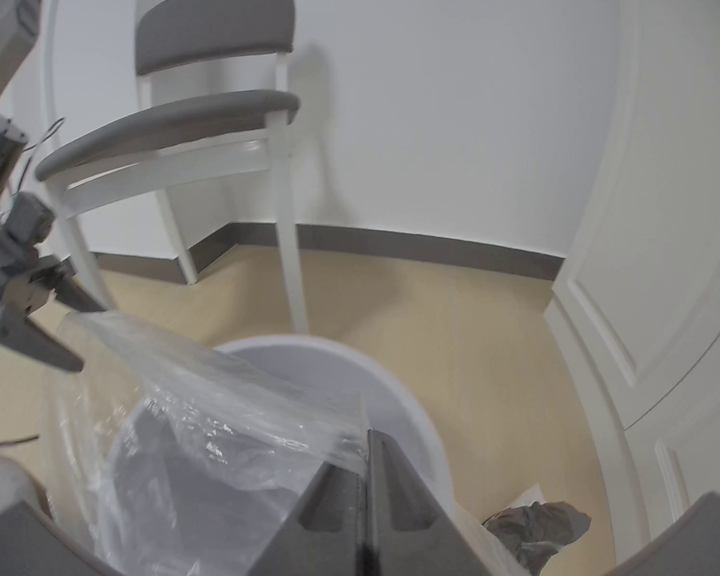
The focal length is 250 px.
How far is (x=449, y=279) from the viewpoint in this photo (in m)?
0.74

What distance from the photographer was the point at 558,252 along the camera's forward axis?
685 mm

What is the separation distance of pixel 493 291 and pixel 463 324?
0.21 meters

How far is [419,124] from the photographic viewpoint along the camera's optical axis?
59.3 centimetres

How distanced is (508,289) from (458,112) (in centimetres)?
52.6

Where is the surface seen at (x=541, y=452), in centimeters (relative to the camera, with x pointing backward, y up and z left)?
(-30.5, -27.1, -30.6)

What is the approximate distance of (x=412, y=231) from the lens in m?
0.77

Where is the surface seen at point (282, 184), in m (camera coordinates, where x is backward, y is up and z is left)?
(-0.301, 0.133, 0.099)

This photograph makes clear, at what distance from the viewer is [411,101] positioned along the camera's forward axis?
56.3cm

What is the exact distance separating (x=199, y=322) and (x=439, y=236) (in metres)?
0.73

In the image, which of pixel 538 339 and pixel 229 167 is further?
pixel 538 339

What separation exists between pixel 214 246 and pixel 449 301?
805 millimetres

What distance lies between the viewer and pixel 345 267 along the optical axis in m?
0.78

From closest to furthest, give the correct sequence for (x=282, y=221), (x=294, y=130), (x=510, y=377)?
(x=282, y=221), (x=510, y=377), (x=294, y=130)

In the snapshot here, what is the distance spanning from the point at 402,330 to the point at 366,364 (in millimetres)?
382

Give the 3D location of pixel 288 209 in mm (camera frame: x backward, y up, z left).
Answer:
(-324, 106, 96)

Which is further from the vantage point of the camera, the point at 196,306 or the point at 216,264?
the point at 216,264

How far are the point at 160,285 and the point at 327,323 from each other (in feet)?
1.99

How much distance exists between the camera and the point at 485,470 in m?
0.30

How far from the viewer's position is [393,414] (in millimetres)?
167

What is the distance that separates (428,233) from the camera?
76.4 centimetres

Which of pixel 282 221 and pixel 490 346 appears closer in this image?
pixel 282 221

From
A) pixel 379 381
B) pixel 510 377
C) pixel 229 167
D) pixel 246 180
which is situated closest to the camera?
pixel 379 381
